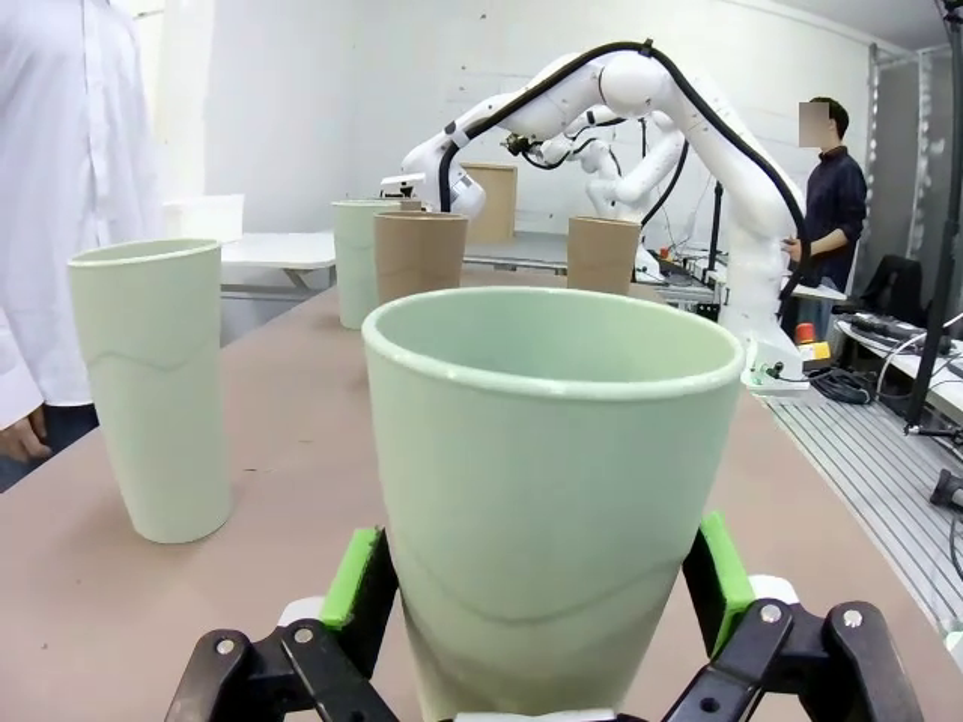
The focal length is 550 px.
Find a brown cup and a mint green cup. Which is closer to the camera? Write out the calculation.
Brown cup: pixel (419, 247), depth ≈ 45.3 cm
Mint green cup: pixel (552, 420), depth ≈ 7.4 cm
Comparison: 7.4 < 45.3
Closer: mint green cup
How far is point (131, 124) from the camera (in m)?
0.644
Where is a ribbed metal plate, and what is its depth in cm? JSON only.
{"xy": [884, 473], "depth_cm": 65.2}
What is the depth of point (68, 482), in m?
0.302
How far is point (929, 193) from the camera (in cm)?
254.3
